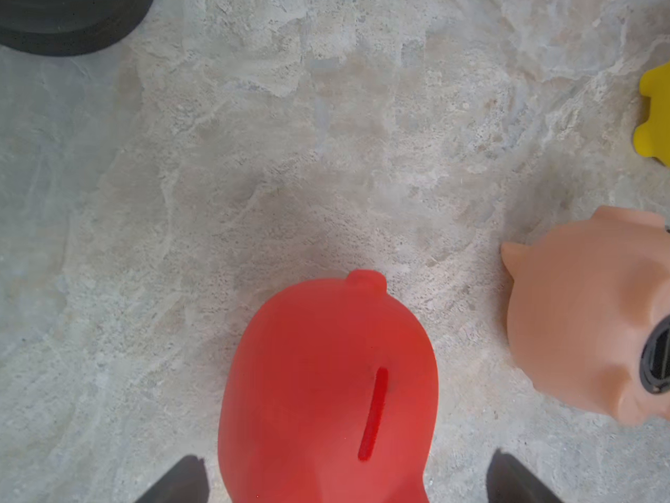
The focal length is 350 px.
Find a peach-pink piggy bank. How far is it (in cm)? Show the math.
Position in the image: (620, 307)
Edges: (579, 407), (648, 212)
Size in pixels = √((648 - 579)² + (407 - 212)²) = 207 px
Physical size ≈ 11.2 cm
Distance = focal length · physical size / size in pixels = 350 · 11.2 / 207 = 18.9 cm
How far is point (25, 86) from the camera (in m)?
0.182
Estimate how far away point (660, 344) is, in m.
0.186
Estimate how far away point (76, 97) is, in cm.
18.8
